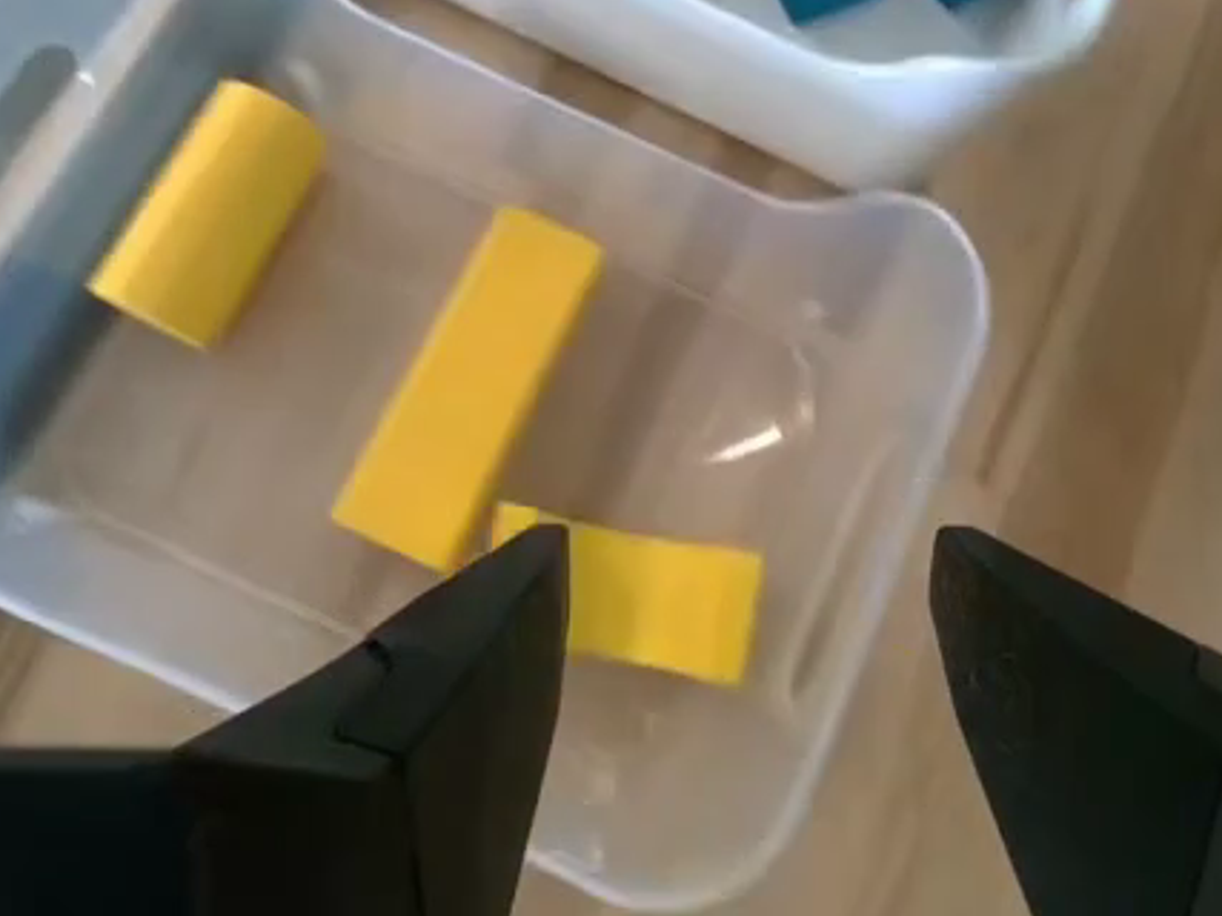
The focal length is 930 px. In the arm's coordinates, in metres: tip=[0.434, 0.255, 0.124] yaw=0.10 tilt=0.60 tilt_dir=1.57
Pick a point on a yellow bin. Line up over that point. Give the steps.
Yellow bin: pixel (908, 290)
Where the gripper would land: (694, 611)
Error right in the image ~ 0.063 m
Error up in the image ~ 0.089 m
Image right, in the arm's axes = (cos(yaw), sin(yaw)) = (cos(0.10), sin(0.10)) = (0.995, 0.100)
Image up, in the arm's axes = (-sin(yaw), cos(yaw)) = (-0.100, 0.995)
Move = error right * image right + error up * image up = 0.063 * (0.995, 0.100) + 0.089 * (-0.100, 0.995) = (0.054, 0.095) m
Goal = tip + move = (0.434, 0.255) + (0.054, 0.095) = (0.488, 0.350) m
Distance to move = sqrt(0.054**2 + 0.095**2) = 0.109 m
Lined up to begin with (within 0.02 m)? 0.109 >= 0.02, so no
